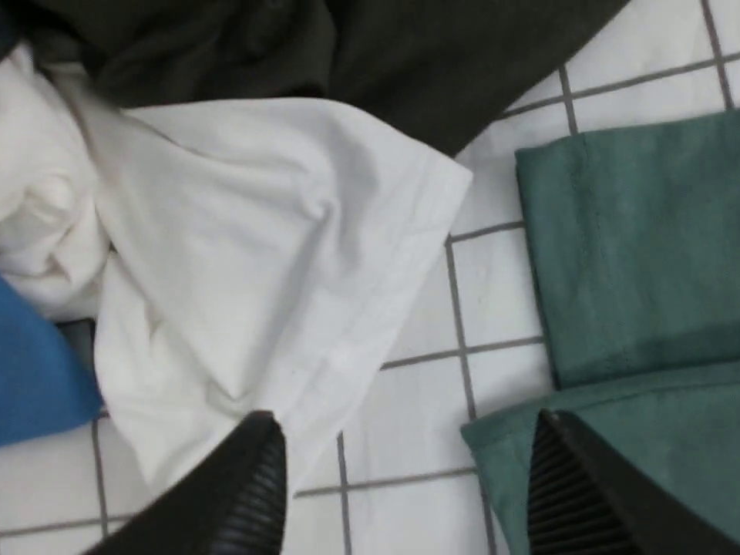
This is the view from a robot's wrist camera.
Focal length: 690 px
(1) Check: pixel (x=320, y=54) nearer than 50cm to camera?
Solution: yes
(2) Check: pixel (x=192, y=136) nearer than 46cm to camera?
Solution: yes
(3) How far away does pixel (x=331, y=405) sit from the point where this was shot?
Solution: 24.3cm
